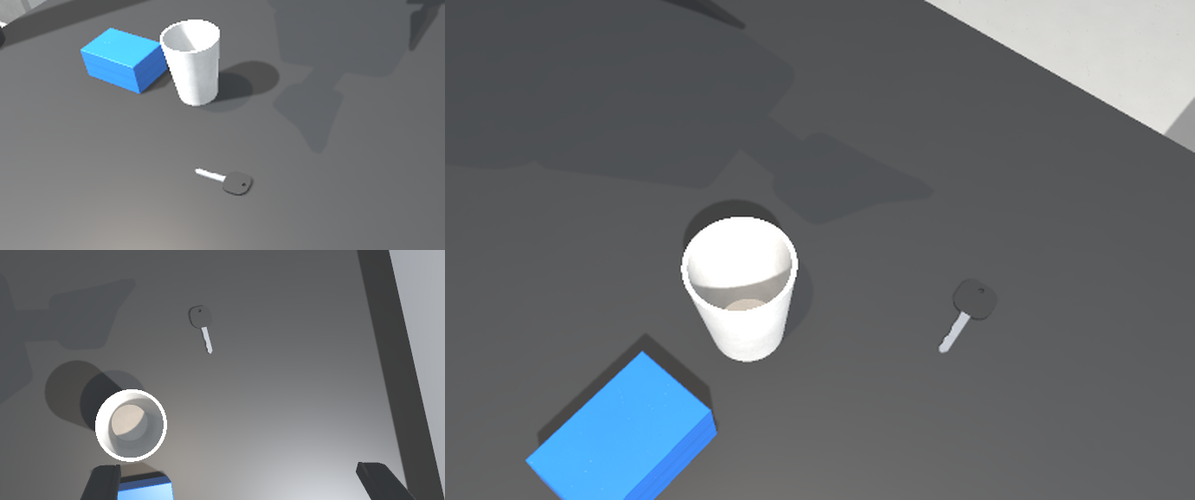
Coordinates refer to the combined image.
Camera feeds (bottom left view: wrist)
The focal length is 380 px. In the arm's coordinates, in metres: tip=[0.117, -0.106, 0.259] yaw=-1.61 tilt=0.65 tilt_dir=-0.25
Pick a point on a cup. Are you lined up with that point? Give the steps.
Cup: pixel (131, 425)
Where the gripper would land if lowered vertically: (154, 427)
Error right in the picture ≈ -0.023 m
Error up in the picture ≈ 0.002 m
Picture right, in the arm's axes = (cos(yaw), sin(yaw)) = (cos(-1.61), sin(-1.61)) = (-0.039, -0.999)
Picture up, in the arm's axes = (-sin(yaw), cos(yaw)) = (0.999, -0.039)
Move = error right × picture right + error up × picture up = -0.023 × (-0.039, -0.999) + 0.002 × (0.999, -0.039) = (0.003, 0.023) m
Target = tip + move = (0.117, -0.106) + (0.003, 0.023) = (0.120, -0.083) m
Distance to move = √(0.003² + 0.023²) = 0.023 m
Lined up (within 0.02 m)? 0.023 ≥ 0.02, so no
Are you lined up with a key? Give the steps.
Key: pixel (201, 323)
Where the gripper would land if lowered vertically: (154, 427)
Error right in the picture ≈ 0.063 m
Error up in the picture ≈ 0.127 m
Picture right, in the arm's axes = (cos(yaw), sin(yaw)) = (cos(-1.61), sin(-1.61)) = (-0.039, -0.999)
Picture up, in the arm's axes = (-sin(yaw), cos(yaw)) = (0.999, -0.039)
Move = error right × picture right + error up × picture up = 0.063 × (-0.039, -0.999) + 0.127 × (0.999, -0.039) = (0.124, -0.068) m
Target = tip + move = (0.117, -0.106) + (0.124, -0.068) = (0.241, -0.174) m
Distance to move = √(0.124² + (-0.068)²) = 0.141 m
Lined up (within 0.02 m)? 0.141 ≥ 0.02, so no
